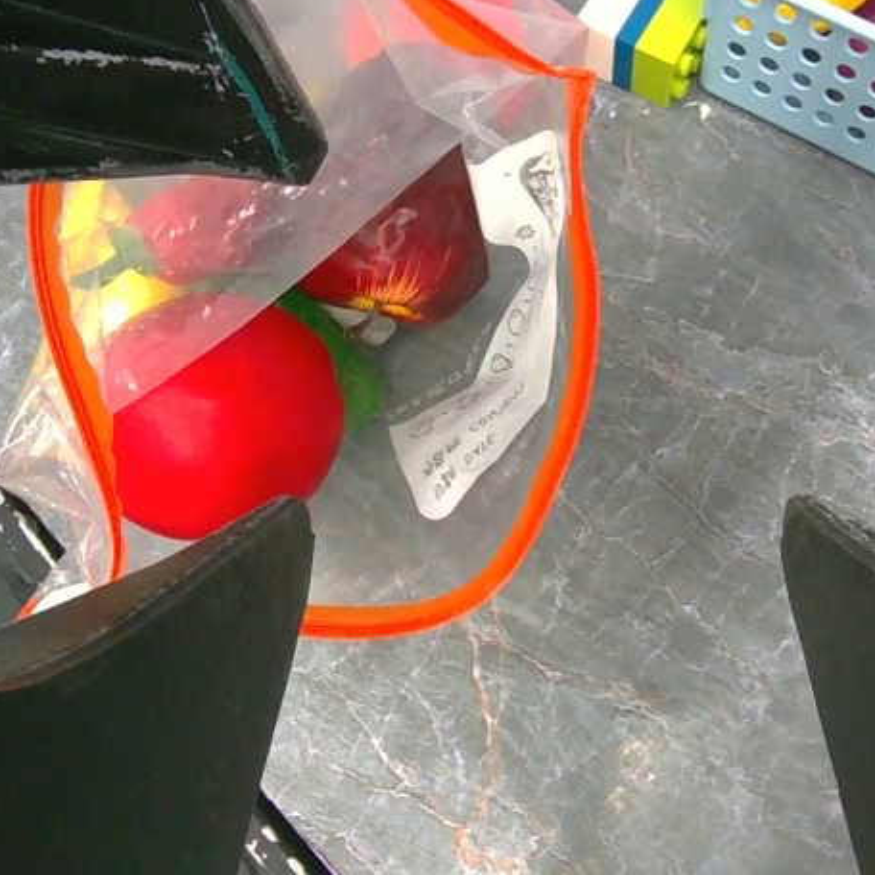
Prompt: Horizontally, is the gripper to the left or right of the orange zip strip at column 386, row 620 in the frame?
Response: right

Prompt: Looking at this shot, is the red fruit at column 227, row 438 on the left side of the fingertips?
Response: yes

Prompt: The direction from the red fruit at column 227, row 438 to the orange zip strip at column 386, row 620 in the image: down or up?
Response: down

